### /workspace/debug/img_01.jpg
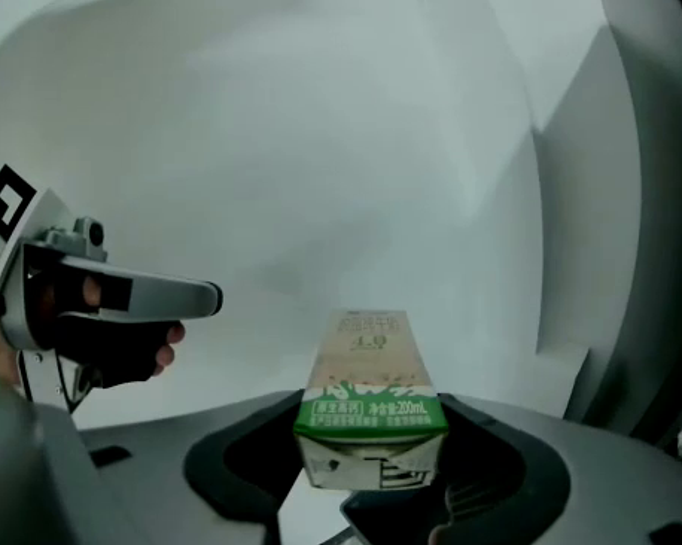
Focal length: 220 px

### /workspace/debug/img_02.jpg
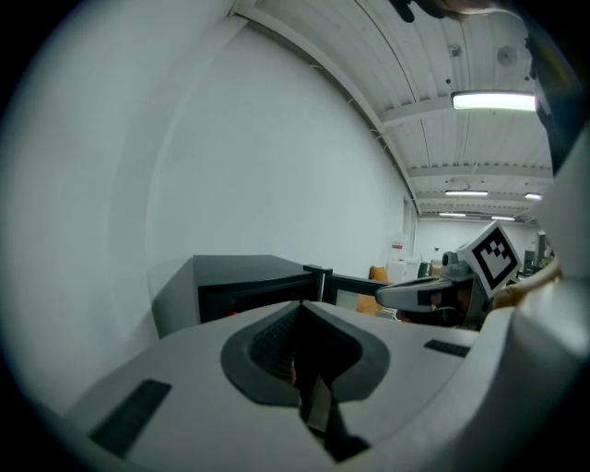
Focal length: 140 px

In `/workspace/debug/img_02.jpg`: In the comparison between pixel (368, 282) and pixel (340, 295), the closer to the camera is pixel (368, 282).
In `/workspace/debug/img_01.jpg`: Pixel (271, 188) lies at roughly 0.27m from the camera.
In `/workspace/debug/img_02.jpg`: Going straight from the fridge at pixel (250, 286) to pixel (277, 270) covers 0.13m.
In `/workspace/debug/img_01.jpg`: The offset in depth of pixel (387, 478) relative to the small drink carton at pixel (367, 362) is -0.03m.
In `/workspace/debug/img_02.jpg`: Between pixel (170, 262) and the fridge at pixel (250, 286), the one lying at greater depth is pixel (170, 262).
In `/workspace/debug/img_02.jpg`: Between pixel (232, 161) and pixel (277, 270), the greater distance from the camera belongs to pixel (232, 161).
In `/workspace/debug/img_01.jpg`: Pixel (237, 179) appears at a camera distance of 0.25m.
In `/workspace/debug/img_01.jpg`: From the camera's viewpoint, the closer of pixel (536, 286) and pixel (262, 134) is pixel (262, 134).
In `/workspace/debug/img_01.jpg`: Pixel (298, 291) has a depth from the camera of 0.29m.
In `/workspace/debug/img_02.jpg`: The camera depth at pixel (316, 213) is 0.94m.
